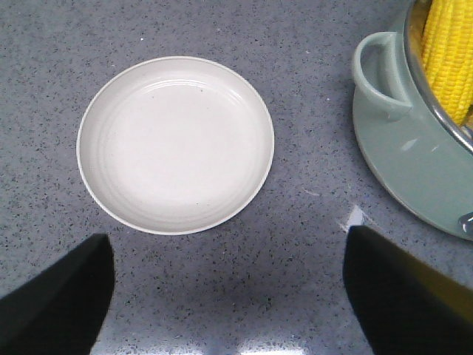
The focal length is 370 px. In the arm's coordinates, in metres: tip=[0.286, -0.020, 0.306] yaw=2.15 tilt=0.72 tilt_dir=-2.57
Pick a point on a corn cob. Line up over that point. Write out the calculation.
Corn cob: pixel (447, 37)
Going straight down, the gripper lands at: (221, 280)
Error right in the picture ≈ 0.174 m
Error up in the picture ≈ 0.178 m
Picture right, in the arm's axes = (cos(yaw), sin(yaw)) = (cos(2.15), sin(2.15)) = (-0.547, 0.837)
Picture up, in the arm's axes = (-sin(yaw), cos(yaw)) = (-0.837, -0.547)
Move = error right × picture right + error up × picture up = 0.174 × (-0.547, 0.837) + 0.178 × (-0.837, -0.547) = (-0.244, 0.048) m
Target = tip + move = (0.286, -0.020) + (-0.244, 0.048) = (0.042, 0.028) m
Distance to move = √((-0.244)² + 0.048²) = 0.249 m
Lined up before the move (within 0.02 m)? 0.249 ≥ 0.02, so no
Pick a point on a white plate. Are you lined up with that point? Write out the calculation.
White plate: pixel (176, 137)
Going straight down, the gripper lands at: (221, 280)
Error right in the picture ≈ -0.049 m
Error up in the picture ≈ 0.143 m
Picture right, in the arm's axes = (cos(yaw), sin(yaw)) = (cos(2.15), sin(2.15)) = (-0.547, 0.837)
Picture up, in the arm's axes = (-sin(yaw), cos(yaw)) = (-0.837, -0.547)
Move = error right × picture right + error up × picture up = -0.049 × (-0.547, 0.837) + 0.143 × (-0.837, -0.547) = (-0.093, -0.119) m
Target = tip + move = (0.286, -0.020) + (-0.093, -0.119) = (0.193, -0.139) m
Distance to move = √((-0.093)² + (-0.119)²) = 0.151 m
Lined up (within 0.02 m)? 0.151 ≥ 0.02, so no
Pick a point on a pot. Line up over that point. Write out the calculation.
Pot: pixel (419, 154)
Going straight down, the gripper lands at: (221, 280)
Error right in the picture ≈ 0.153 m
Error up in the picture ≈ 0.092 m
Picture right, in the arm's axes = (cos(yaw), sin(yaw)) = (cos(2.15), sin(2.15)) = (-0.547, 0.837)
Picture up, in the arm's axes = (-sin(yaw), cos(yaw)) = (-0.837, -0.547)
Move = error right × picture right + error up × picture up = 0.153 × (-0.547, 0.837) + 0.092 × (-0.837, -0.547) = (-0.161, 0.078) m
Target = tip + move = (0.286, -0.020) + (-0.161, 0.078) = (0.125, 0.058) m
Distance to move = √((-0.161)² + 0.078²) = 0.179 m
Lined up before the move (within 0.02 m)? 0.179 ≥ 0.02, so no
